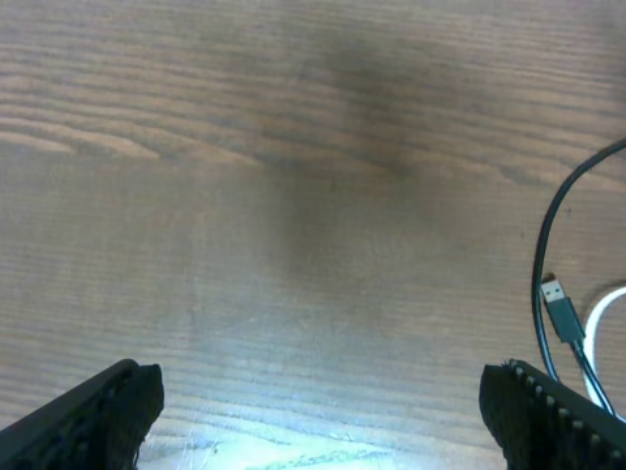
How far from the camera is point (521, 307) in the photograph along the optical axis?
0.28m

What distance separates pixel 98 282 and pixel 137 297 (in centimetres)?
2.9

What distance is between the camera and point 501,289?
28.3cm

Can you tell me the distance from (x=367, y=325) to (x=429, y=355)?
0.149 feet

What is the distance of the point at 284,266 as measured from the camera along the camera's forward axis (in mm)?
287

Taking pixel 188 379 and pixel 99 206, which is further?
pixel 99 206

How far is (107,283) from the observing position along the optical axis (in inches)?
11.26

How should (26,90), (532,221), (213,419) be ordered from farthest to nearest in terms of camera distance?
1. (26,90)
2. (532,221)
3. (213,419)

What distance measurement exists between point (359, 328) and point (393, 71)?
0.621 feet

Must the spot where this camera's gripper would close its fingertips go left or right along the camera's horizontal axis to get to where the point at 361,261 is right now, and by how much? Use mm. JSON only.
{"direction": "right", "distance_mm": 32}

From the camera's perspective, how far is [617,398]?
0.884 ft

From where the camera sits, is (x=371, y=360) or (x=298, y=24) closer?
(x=371, y=360)

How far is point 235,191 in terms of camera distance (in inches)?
11.71

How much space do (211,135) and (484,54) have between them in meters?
0.21

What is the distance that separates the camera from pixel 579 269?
0.28 metres

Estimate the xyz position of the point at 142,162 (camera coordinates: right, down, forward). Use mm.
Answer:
(-120, -51, 302)

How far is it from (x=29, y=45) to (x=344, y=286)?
0.29 meters

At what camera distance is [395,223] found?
292 millimetres

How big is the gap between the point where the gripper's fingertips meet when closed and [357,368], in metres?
0.19

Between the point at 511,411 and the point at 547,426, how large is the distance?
0.050 ft

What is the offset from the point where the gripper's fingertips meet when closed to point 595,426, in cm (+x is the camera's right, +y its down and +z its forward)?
(4.3, -0.4, -3.1)

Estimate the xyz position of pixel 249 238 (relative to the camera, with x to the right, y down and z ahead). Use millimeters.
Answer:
(-43, 2, 291)

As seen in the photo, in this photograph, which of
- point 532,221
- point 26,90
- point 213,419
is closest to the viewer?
point 213,419

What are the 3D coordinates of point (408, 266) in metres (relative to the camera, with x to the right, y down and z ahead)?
(0.065, 0.022, 0.287)

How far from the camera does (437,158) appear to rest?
0.30m

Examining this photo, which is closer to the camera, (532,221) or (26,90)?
(532,221)

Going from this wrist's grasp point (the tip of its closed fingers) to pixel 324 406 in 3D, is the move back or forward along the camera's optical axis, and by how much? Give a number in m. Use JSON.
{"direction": "forward", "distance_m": 0.175}
